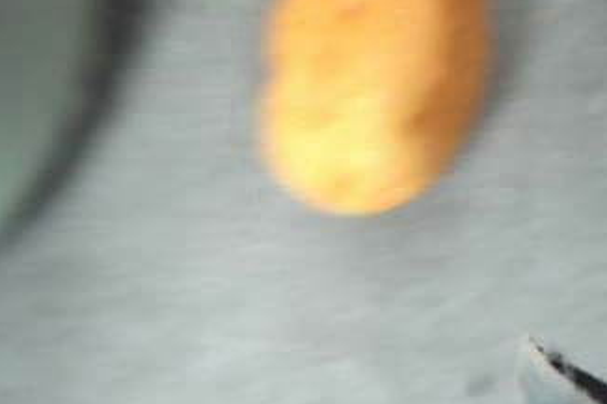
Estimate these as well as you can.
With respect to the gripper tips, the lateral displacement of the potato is 35 mm right.
